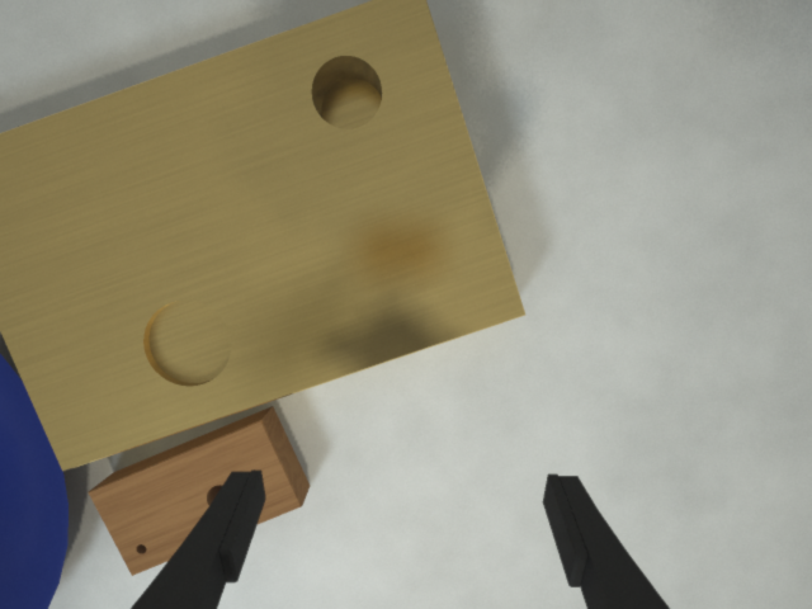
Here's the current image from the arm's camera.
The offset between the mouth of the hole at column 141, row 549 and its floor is 0.4 cm.
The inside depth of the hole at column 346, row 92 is 2.3 cm.
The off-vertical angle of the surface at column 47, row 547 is 68 deg.
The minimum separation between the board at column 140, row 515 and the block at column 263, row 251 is 0.7 cm.
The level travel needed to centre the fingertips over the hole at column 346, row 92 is 11.3 cm.
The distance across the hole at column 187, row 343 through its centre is 3.5 cm.
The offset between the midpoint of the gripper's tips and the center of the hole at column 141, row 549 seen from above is 13.5 cm.
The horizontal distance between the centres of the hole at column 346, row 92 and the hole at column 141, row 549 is 20.8 cm.
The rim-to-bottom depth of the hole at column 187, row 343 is 0.4 cm.
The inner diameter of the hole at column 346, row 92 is 2.7 cm.
